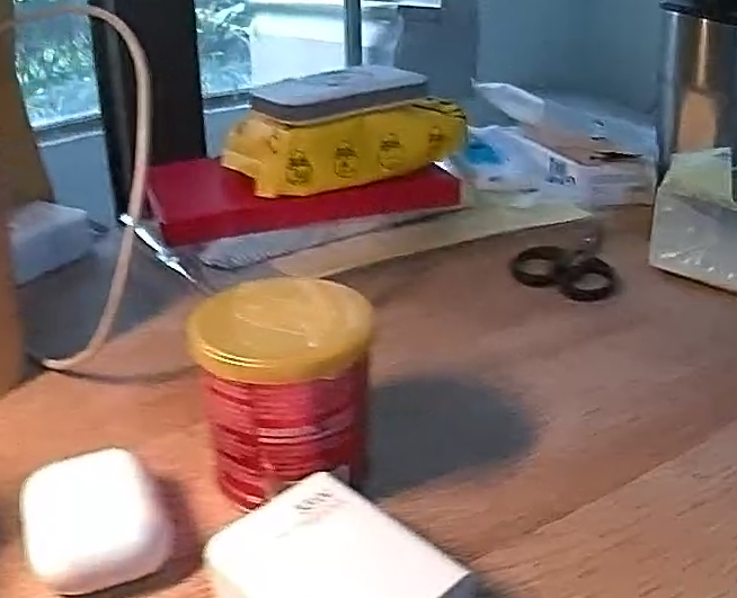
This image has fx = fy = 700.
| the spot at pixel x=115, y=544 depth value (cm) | 17.9 |
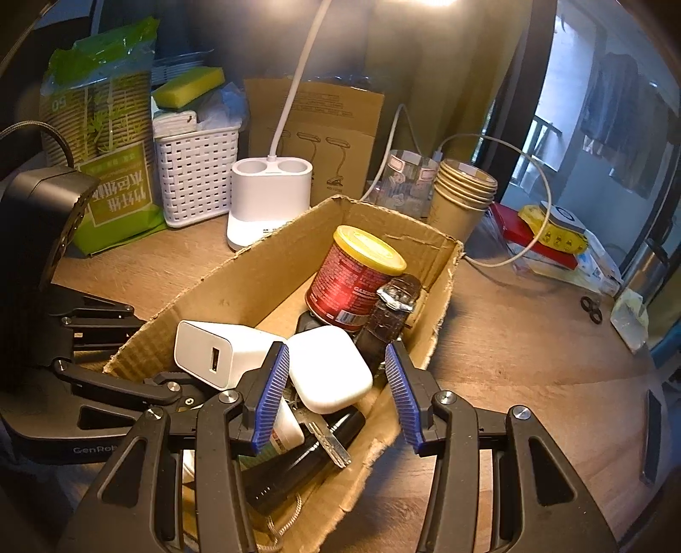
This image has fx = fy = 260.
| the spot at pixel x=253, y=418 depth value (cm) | 7.0 |
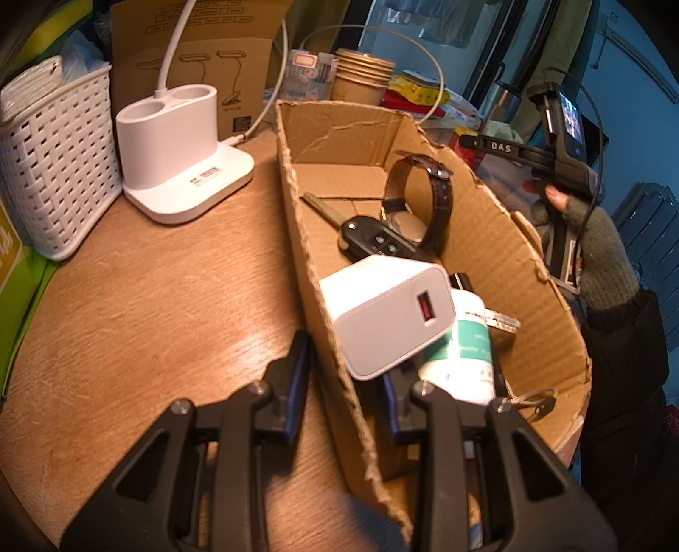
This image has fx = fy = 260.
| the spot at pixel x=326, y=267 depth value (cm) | 16.4 |
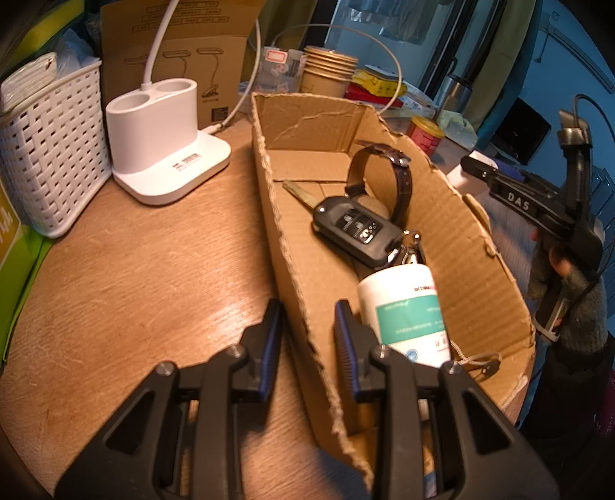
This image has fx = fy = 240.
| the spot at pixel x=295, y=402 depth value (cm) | 10.6 |
